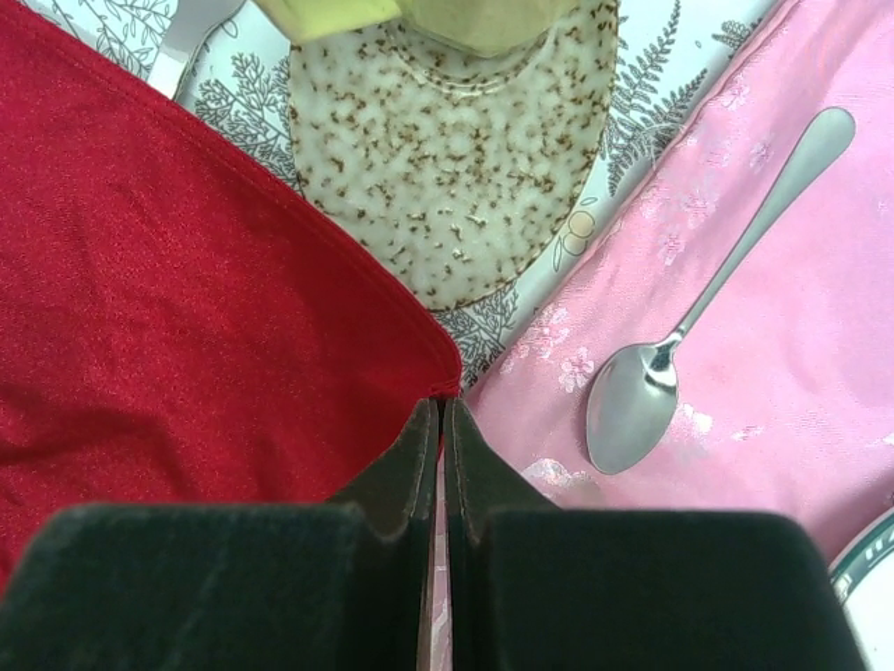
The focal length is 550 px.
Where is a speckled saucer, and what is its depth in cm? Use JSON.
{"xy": [447, 182], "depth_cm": 20.4}
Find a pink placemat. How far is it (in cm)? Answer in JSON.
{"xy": [796, 350], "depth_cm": 22.0}
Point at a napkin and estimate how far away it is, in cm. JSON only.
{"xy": [182, 322], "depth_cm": 20.3}
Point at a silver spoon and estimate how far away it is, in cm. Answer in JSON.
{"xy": [636, 406], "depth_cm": 21.0}
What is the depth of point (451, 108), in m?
0.202
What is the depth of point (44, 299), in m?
0.199
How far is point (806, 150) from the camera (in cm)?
21.4
